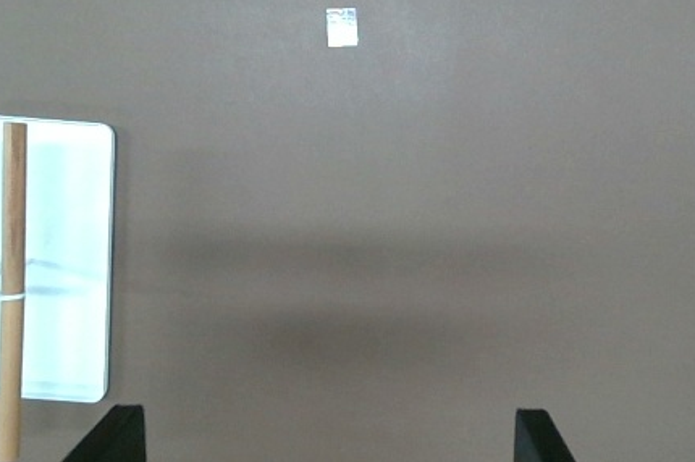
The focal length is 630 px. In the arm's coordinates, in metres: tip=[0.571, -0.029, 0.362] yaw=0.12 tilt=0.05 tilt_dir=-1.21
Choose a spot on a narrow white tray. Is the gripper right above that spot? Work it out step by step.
Narrow white tray: at (70, 173)
Where the gripper would land: (355, 199)
Error right in the picture: about -0.237 m
Error up in the picture: about 0.029 m
Picture right, in the arm's axes = (cos(yaw), sin(yaw)) = (cos(0.12), sin(0.12)) = (0.993, 0.120)
Picture up, in the arm's axes = (-sin(yaw), cos(yaw)) = (-0.120, 0.993)
Move = error right * picture right + error up * picture up = -0.237 * (0.993, 0.120) + 0.029 * (-0.120, 0.993) = (-0.239, 0.000) m
Target = tip + move = (0.571, -0.029) + (-0.239, 0.000) = (0.332, -0.029) m
Distance to move = sqrt((-0.239)^2 + 0.000^2) = 0.239 m
Lined up (within 0.02 m)? 0.239 >= 0.02, so no
